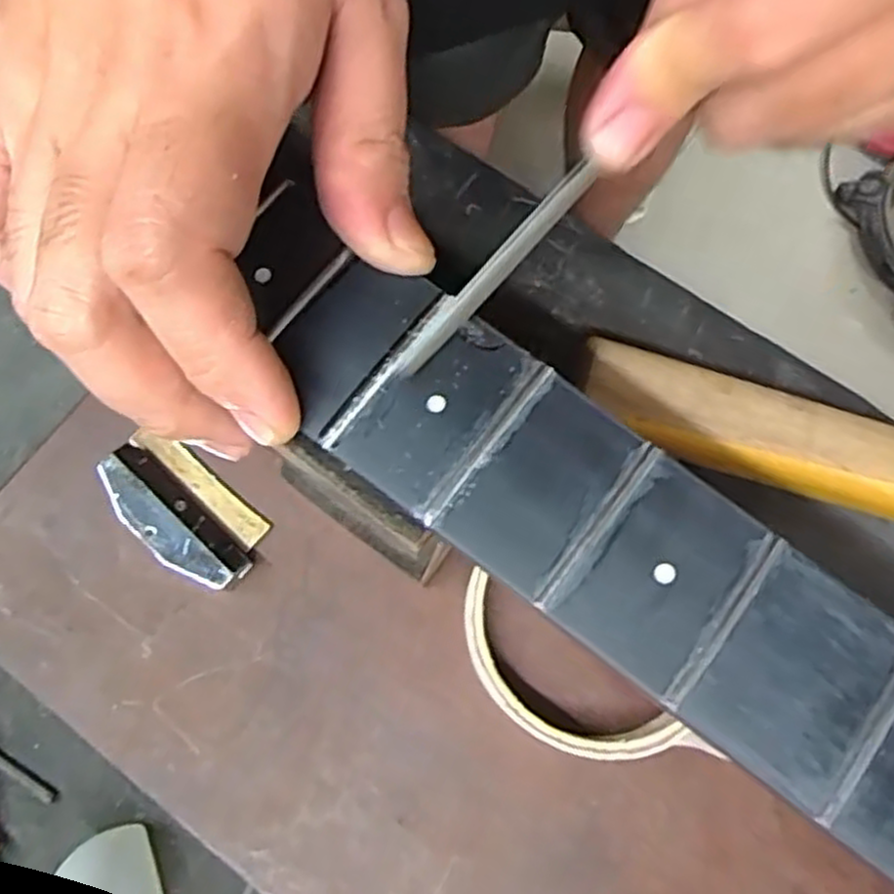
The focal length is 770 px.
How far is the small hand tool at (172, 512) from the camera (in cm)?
27.0
